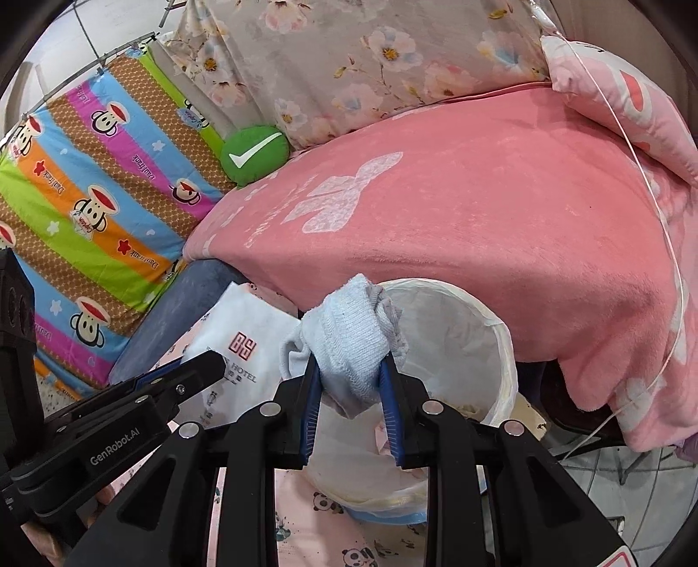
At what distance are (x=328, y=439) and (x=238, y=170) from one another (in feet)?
4.124

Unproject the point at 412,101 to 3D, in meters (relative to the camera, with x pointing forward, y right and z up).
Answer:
(0.722, 0.208, 0.643)

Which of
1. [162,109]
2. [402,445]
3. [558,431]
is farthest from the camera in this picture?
[162,109]

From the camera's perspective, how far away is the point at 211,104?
951 mm

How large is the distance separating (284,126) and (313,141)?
0.527 feet

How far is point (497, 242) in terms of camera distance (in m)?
0.253

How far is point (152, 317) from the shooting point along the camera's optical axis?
2.952ft

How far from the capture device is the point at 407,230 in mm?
338

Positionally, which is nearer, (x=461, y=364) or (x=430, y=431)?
(x=430, y=431)

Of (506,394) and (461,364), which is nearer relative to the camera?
(506,394)

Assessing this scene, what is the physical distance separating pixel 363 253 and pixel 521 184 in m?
0.241

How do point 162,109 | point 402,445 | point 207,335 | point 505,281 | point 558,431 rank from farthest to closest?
point 162,109
point 558,431
point 505,281
point 207,335
point 402,445

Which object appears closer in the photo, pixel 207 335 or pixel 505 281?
pixel 207 335

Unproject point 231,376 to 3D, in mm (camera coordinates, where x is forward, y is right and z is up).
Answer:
(153, -75, -52)

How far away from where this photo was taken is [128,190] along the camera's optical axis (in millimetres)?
784

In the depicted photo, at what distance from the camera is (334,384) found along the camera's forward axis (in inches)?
4.20

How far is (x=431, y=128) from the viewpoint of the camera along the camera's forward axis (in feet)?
1.780

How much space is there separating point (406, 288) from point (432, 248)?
0.057m

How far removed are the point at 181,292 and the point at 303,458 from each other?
100.8 cm

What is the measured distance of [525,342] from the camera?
29.5 centimetres

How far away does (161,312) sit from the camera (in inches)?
34.40

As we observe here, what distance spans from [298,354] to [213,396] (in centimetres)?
7.2

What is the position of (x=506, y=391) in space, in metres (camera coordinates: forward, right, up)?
(0.176, 0.121, -0.076)
